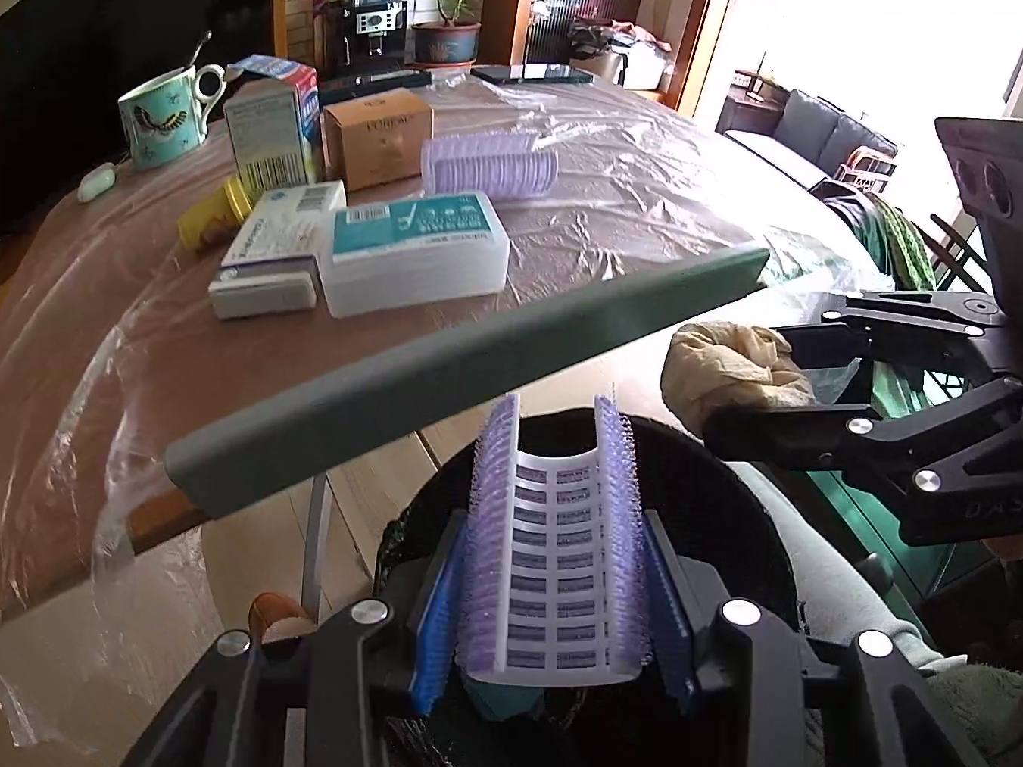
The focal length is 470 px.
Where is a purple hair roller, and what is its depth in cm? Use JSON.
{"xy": [556, 566], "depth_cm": 8.9}
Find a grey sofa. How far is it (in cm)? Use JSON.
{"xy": [830, 132], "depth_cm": 188.6}
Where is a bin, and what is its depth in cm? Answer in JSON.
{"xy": [746, 501], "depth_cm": 26.4}
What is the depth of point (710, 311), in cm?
23.2
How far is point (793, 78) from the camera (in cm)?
215.0
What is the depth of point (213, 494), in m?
0.120
